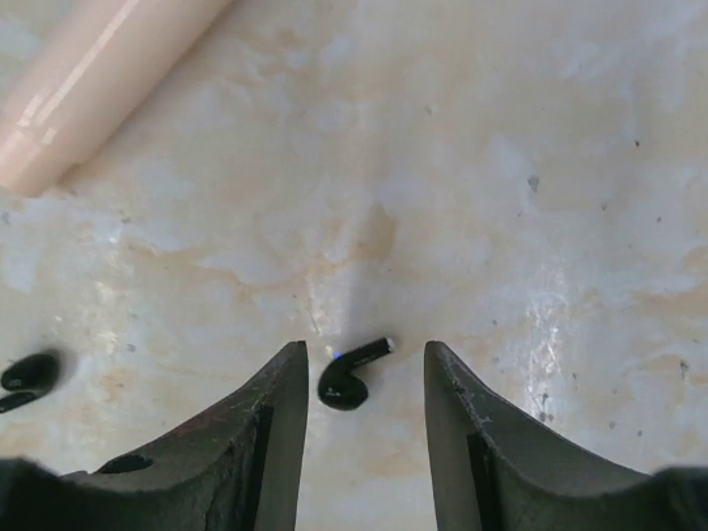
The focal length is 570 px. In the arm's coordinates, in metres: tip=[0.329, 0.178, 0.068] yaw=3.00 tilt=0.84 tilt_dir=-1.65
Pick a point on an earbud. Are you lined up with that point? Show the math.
Earbud: pixel (344, 382)
Going straight down, the gripper lands at: (379, 326)
Error right in the picture ~ -0.012 m
Error up in the picture ~ -0.020 m
Picture right, in the arm's axes = (cos(yaw), sin(yaw)) = (cos(3.00), sin(3.00)) = (-0.990, 0.141)
Picture up, in the arm's axes = (-sin(yaw), cos(yaw)) = (-0.141, -0.990)
Move = error right * picture right + error up * picture up = -0.012 * (-0.990, 0.141) + (-0.020) * (-0.141, -0.990) = (0.015, 0.018) m
New position = tip + move = (0.329, 0.178) + (0.015, 0.018) = (0.344, 0.196) m
Length of the move = sqrt(0.015**2 + 0.018**2) = 0.023 m
Lined up (within 0.02 m)? 0.023 >= 0.02, so no
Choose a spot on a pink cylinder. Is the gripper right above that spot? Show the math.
Pink cylinder: pixel (109, 60)
Going straight down, the gripper lands at: (379, 326)
Error right in the picture ~ -0.083 m
Error up in the picture ~ 0.086 m
Picture right, in the arm's axes = (cos(yaw), sin(yaw)) = (cos(3.00), sin(3.00)) = (-0.990, 0.141)
Picture up, in the arm's axes = (-sin(yaw), cos(yaw)) = (-0.141, -0.990)
Move = error right * picture right + error up * picture up = -0.083 * (-0.990, 0.141) + 0.086 * (-0.141, -0.990) = (0.070, -0.097) m
New position = tip + move = (0.329, 0.178) + (0.070, -0.097) = (0.399, 0.081) m
Length of the move = sqrt(0.070**2 + (-0.097)**2) = 0.120 m
Lined up (within 0.02 m)? 0.120 >= 0.02, so no
